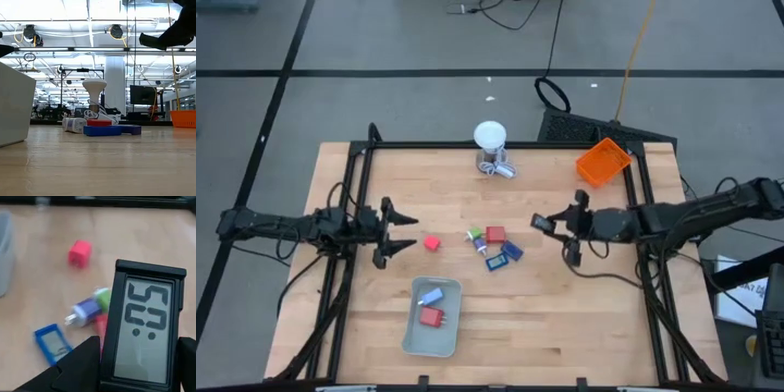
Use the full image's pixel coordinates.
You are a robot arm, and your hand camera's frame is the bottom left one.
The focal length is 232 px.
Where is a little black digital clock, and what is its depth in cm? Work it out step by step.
Position in the image: (145, 330)
Endpoints: (107, 325), (177, 336)
Span in pixels = √((177 − 107)² + (336 − 325)²) = 71 px
Physical span ≈ 3.1 cm
Distance = focal length × physical span / span in pixels = 232 × 3.1 / 71 = 10.1 cm
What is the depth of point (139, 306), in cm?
10.6
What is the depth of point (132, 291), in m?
0.11
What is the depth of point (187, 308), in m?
0.40
